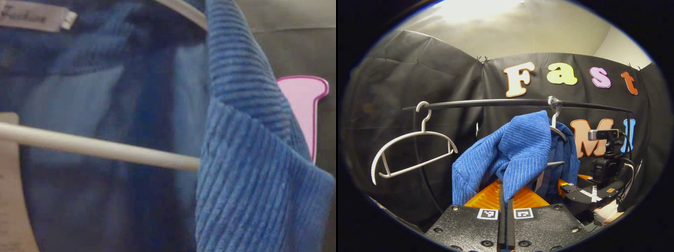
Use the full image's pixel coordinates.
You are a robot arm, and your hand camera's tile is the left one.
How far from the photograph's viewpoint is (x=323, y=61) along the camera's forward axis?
0.440 meters

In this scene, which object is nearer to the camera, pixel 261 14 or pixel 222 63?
pixel 222 63

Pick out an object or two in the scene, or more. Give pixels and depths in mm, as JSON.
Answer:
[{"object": "jacket", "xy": [252, 219], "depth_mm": 83}]

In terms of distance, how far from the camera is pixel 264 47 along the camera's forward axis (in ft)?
1.768

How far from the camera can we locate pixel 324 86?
0.435m

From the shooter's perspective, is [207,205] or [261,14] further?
[261,14]

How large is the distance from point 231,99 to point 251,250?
6.6 centimetres

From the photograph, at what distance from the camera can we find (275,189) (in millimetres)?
87

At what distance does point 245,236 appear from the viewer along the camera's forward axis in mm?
82

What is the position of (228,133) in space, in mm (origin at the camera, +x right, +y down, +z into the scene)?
(22, 3, 89)

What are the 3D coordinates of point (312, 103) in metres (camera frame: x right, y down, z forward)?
(0.287, -0.060, 0.452)

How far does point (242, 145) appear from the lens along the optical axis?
88 mm

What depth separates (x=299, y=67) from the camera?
0.477 m

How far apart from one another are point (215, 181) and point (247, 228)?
23 mm

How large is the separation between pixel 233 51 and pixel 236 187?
0.203ft

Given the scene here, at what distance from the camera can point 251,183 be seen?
8.6 cm

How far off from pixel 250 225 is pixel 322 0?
61.5cm
